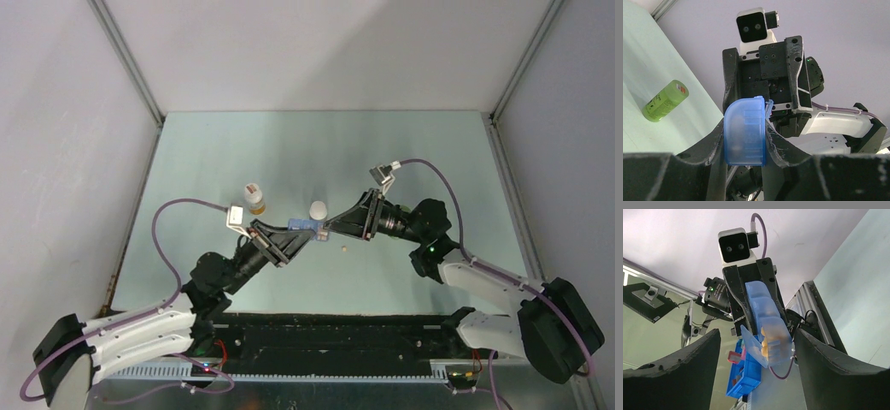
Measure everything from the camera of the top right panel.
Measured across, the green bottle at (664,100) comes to 4.9 cm.
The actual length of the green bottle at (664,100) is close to 11.5 cm.
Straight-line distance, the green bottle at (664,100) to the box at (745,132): 34.5 cm.
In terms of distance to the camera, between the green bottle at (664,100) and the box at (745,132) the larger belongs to the green bottle.
